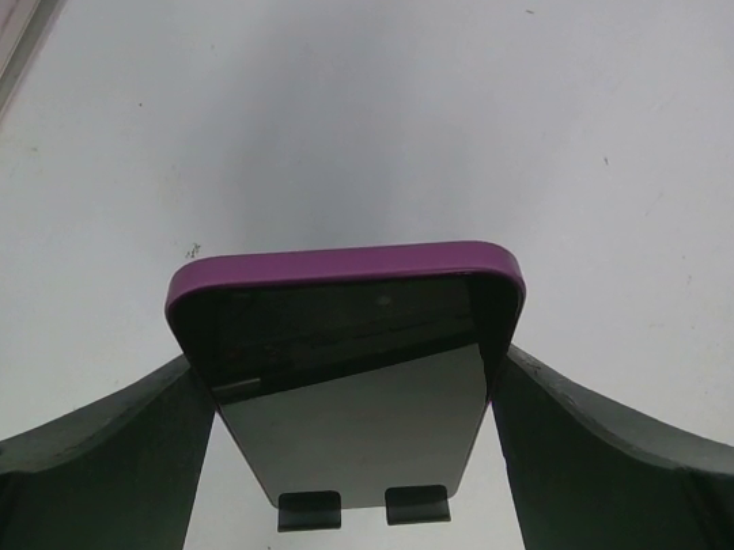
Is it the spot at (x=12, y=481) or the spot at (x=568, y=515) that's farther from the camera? the spot at (x=568, y=515)
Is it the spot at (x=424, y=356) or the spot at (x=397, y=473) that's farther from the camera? the spot at (x=397, y=473)
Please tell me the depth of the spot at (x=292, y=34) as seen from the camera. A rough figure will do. approximately 244mm
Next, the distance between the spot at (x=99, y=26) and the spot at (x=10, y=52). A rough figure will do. approximately 50mm
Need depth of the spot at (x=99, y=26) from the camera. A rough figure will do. approximately 240mm
